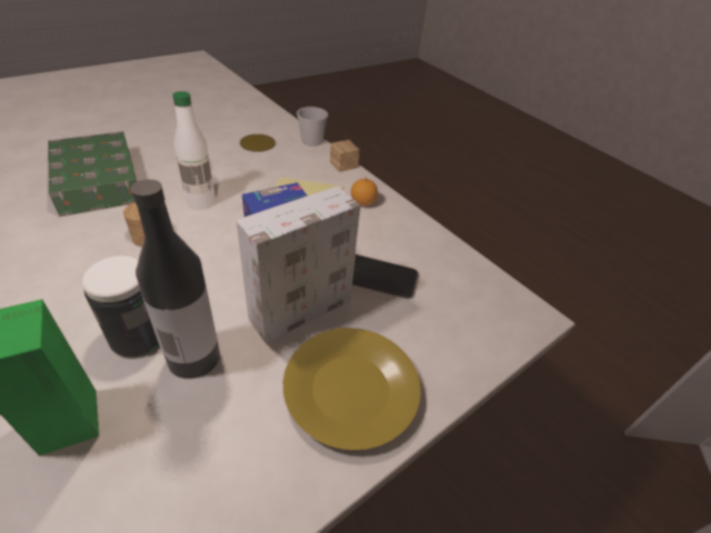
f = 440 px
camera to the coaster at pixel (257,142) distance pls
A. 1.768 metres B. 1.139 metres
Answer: B. 1.139 metres
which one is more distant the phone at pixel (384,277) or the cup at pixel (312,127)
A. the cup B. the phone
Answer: A. the cup
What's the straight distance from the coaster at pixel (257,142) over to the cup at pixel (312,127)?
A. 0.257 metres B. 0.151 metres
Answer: B. 0.151 metres
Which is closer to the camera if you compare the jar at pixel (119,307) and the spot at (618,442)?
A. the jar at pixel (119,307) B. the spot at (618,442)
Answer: A. the jar at pixel (119,307)
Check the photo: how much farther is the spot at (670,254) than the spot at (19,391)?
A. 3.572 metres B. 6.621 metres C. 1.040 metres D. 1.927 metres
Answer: D. 1.927 metres
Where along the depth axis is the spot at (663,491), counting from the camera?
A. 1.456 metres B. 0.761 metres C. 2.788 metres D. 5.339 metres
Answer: A. 1.456 metres
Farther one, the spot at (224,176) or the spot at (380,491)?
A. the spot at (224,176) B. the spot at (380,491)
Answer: B. the spot at (380,491)
